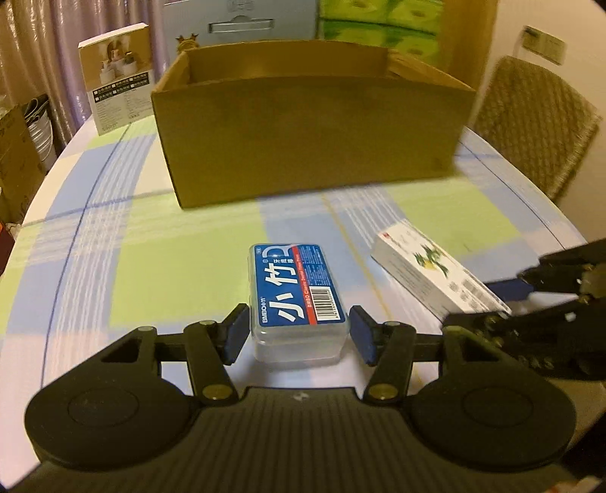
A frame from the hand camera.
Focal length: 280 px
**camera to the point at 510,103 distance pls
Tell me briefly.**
The point at 510,103 lies at roughly 25.7 inches from the camera.

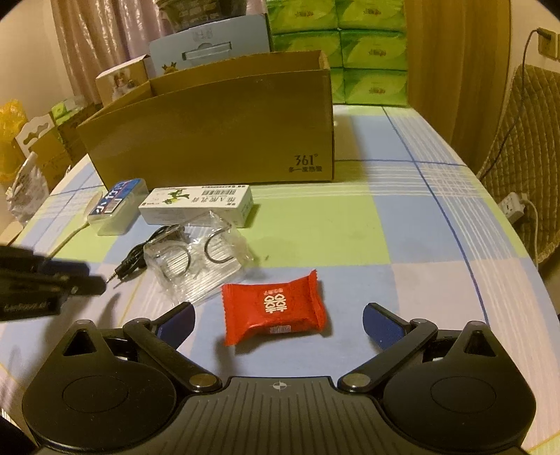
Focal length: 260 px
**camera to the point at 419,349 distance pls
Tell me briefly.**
The point at 419,349 lies at roughly 2.7 inches from the camera.

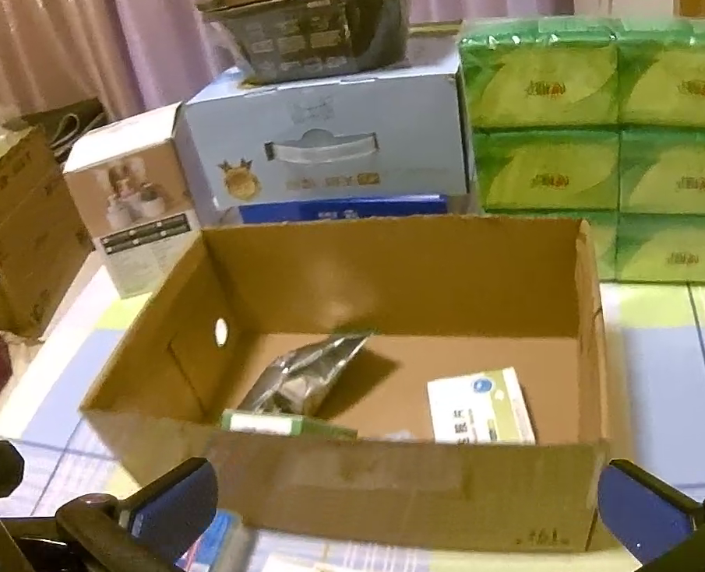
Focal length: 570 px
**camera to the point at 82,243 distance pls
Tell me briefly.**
The point at 82,243 lies at roughly 59.5 inches from the camera.

